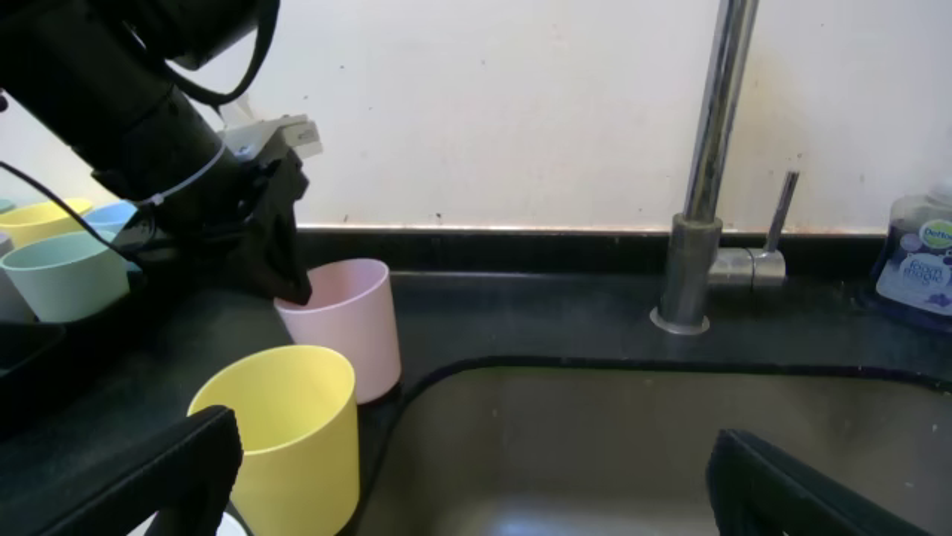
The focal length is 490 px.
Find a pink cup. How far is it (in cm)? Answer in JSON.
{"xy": [345, 320], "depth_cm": 29.8}
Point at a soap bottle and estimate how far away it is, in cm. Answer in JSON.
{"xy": [914, 267], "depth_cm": 40.9}
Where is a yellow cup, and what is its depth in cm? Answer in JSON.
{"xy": [286, 387], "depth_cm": 26.8}
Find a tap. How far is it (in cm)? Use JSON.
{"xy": [705, 265], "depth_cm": 37.8}
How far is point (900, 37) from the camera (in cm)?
40.1
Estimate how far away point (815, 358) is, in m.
0.371
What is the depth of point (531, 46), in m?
0.423
